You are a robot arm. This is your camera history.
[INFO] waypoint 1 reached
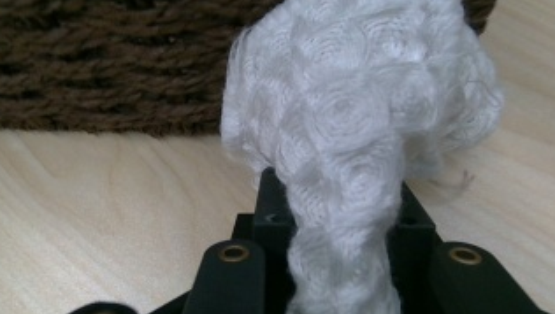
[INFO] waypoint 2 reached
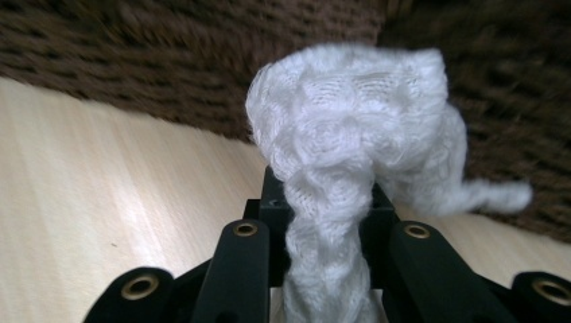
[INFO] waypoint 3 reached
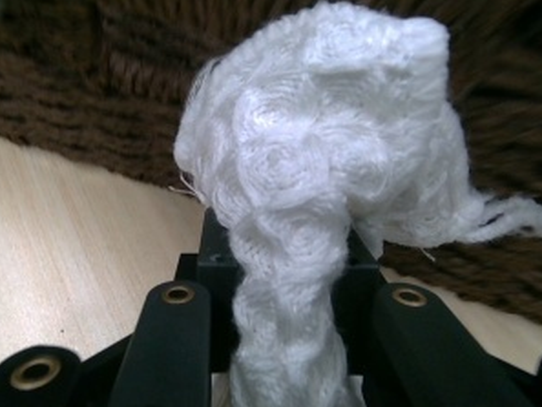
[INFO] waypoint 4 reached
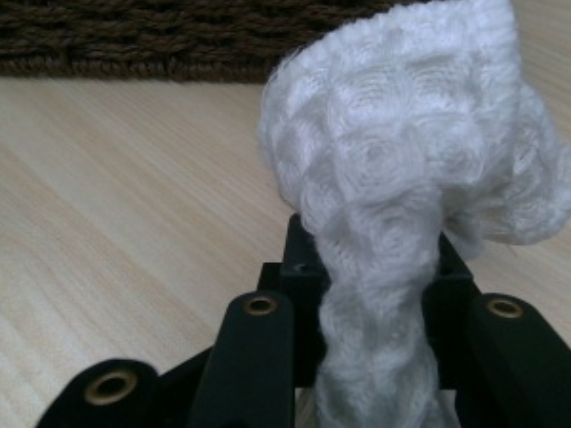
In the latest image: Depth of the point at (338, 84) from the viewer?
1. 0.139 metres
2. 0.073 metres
2.
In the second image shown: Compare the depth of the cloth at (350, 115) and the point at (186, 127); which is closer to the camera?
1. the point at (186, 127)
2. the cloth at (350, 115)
2.
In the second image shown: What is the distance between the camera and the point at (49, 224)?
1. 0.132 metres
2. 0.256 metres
1.
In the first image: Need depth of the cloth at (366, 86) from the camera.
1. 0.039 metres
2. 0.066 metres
2.
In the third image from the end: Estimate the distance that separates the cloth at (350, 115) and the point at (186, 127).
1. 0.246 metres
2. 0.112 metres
2.
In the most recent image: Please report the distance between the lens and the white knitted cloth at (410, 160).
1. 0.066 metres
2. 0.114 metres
1.
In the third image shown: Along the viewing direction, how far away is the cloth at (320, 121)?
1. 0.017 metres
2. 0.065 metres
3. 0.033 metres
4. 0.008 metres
2.
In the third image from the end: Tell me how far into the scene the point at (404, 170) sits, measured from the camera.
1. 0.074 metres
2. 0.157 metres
1.
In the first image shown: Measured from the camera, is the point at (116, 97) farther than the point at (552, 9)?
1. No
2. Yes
1.
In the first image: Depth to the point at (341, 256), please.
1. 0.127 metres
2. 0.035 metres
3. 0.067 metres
3.
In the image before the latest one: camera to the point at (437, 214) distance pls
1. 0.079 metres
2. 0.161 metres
1.
